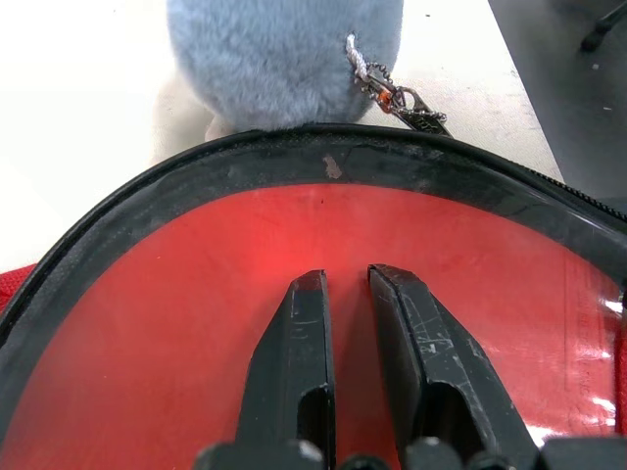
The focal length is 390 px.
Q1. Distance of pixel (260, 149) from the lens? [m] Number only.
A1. 0.12

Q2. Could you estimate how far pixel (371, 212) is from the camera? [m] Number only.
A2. 0.12

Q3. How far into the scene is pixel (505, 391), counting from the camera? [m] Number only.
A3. 0.06

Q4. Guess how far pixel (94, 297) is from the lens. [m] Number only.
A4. 0.11

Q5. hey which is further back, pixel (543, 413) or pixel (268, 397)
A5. pixel (543, 413)

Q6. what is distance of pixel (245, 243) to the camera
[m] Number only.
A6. 0.11

